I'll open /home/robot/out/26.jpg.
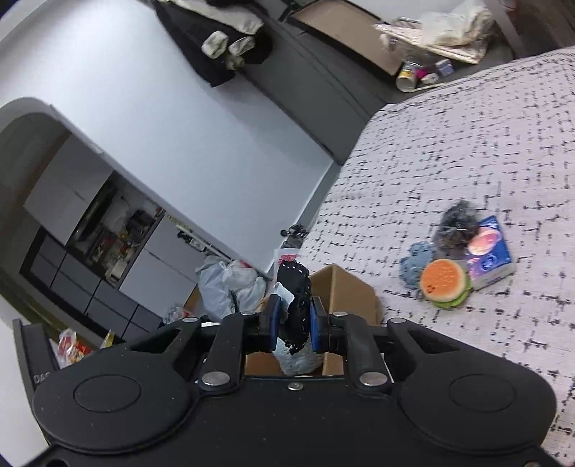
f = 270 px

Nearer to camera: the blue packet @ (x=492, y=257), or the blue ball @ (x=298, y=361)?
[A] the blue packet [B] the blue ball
A
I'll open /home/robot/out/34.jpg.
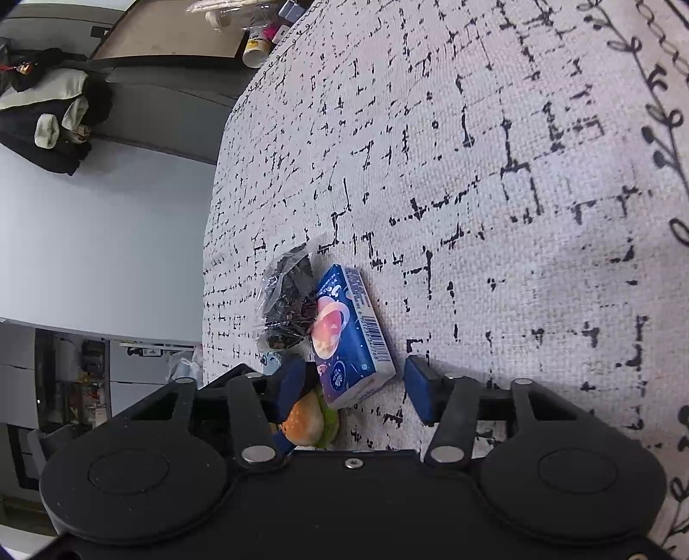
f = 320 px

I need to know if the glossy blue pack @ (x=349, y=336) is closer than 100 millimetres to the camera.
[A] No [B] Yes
A
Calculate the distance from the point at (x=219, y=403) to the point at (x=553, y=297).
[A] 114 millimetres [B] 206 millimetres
A
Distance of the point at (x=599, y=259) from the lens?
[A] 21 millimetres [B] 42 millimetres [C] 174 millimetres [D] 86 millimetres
D
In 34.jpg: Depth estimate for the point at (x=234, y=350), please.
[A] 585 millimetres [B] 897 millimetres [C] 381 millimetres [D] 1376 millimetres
C
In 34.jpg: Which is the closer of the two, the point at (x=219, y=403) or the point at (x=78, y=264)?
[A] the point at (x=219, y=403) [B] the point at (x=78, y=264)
A
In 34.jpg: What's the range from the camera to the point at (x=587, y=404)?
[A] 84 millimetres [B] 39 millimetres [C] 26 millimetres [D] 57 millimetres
A
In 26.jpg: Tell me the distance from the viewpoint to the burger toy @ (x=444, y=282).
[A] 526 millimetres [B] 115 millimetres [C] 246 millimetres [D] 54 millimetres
C
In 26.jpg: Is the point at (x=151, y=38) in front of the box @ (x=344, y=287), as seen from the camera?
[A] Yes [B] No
B
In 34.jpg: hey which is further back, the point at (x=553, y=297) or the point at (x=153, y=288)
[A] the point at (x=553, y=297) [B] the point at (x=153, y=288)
B
